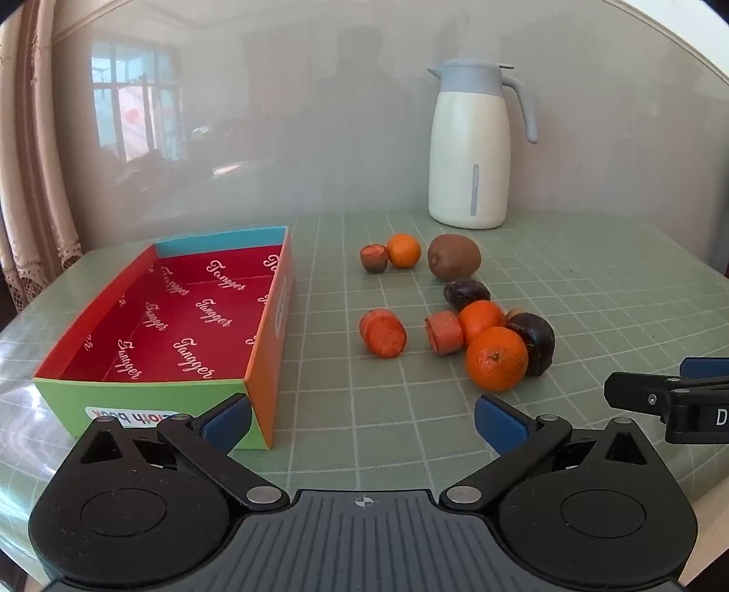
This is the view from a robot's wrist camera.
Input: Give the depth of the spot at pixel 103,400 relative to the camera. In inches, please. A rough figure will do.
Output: 6 in
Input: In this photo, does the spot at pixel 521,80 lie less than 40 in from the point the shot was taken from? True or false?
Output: true
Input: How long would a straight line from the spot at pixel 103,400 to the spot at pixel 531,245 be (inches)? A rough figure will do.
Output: 20 in
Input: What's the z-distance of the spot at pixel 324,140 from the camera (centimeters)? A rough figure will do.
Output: 53 cm
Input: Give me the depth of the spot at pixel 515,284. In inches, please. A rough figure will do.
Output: 14 in
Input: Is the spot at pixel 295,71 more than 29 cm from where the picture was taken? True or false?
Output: true
